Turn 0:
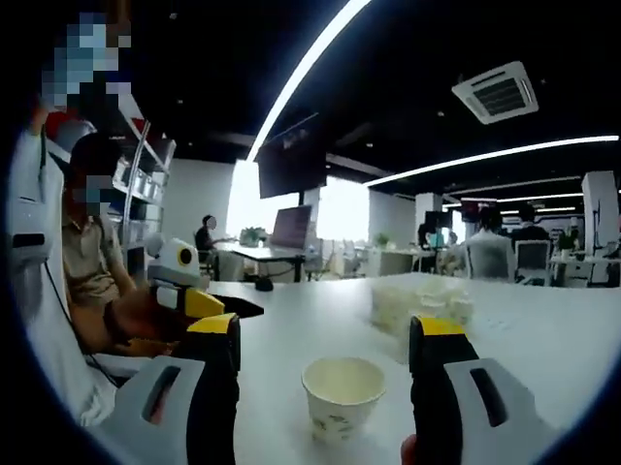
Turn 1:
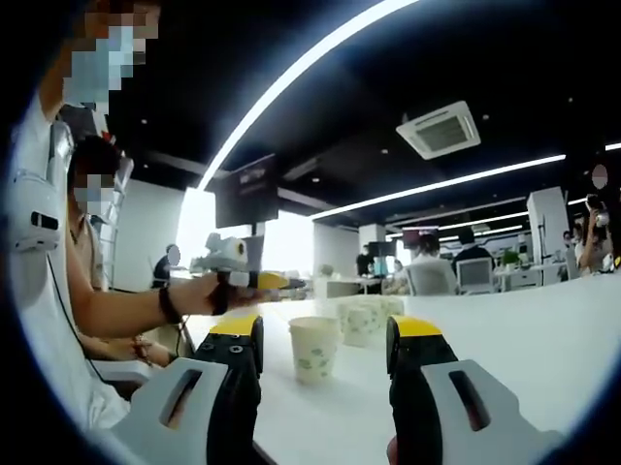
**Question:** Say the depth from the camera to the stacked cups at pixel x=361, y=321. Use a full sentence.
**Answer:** Along the camera's viewing axis, the stacked cups at pixel x=361, y=321 are 0.41 m out.

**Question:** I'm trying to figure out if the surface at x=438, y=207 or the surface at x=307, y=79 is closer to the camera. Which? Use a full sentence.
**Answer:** Between the surface at x=438, y=207 and the surface at x=307, y=79, the one that comes first in depth is the surface at x=307, y=79.

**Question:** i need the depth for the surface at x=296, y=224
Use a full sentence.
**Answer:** The camera is separated from the surface at x=296, y=224 by 6.29 m.

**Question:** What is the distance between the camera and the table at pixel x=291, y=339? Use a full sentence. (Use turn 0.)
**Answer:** Along the camera's viewing axis, the table at pixel x=291, y=339 is 0.36 m out.

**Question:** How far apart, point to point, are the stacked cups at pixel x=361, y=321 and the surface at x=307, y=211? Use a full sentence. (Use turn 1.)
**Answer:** The straight-line distance between the stacked cups at pixel x=361, y=321 and the surface at x=307, y=211 is 6.00 m.

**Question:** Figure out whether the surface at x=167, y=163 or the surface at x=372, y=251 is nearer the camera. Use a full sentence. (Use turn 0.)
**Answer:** Of the surface at x=167, y=163 and the surface at x=372, y=251, the one nearer the lens is the surface at x=167, y=163.

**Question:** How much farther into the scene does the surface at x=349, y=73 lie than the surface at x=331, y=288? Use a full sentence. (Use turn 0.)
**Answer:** The front-to-back separation from the surface at x=331, y=288 back to the surface at x=349, y=73 is 1.30 m.

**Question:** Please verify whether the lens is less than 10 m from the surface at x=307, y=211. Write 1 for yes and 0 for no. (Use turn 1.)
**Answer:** 1

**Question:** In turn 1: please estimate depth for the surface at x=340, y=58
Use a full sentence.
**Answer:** The scene depth at the surface at x=340, y=58 is 1.71 m.

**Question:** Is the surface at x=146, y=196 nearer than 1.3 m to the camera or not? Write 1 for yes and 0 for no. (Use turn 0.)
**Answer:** 0

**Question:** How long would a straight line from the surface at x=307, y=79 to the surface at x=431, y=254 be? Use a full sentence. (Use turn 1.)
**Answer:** The distance from the surface at x=307, y=79 to the surface at x=431, y=254 is 2.38 m.

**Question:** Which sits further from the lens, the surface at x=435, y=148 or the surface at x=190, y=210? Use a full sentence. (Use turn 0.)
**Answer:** Of the surface at x=190, y=210 and the surface at x=435, y=148, the one with the larger depth is the surface at x=190, y=210.

